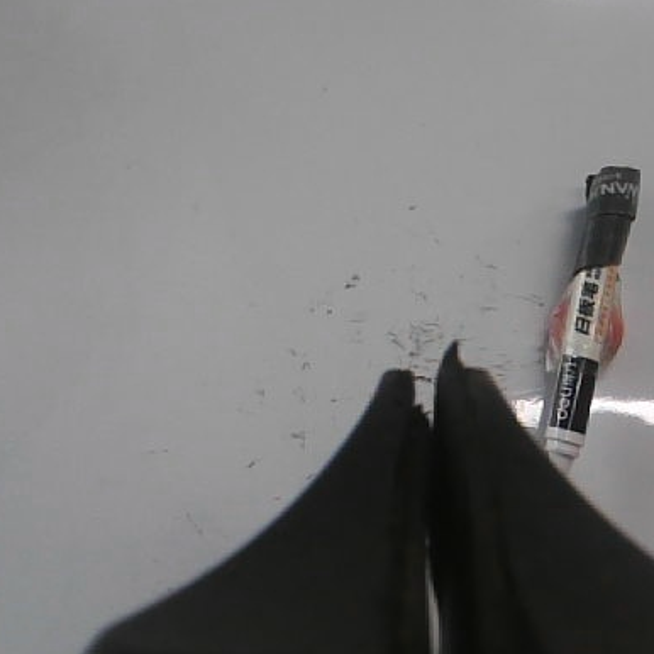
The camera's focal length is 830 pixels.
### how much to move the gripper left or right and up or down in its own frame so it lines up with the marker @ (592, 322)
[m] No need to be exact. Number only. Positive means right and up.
[+0.06, -0.07]

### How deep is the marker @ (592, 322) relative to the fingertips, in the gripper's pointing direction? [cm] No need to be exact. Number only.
19

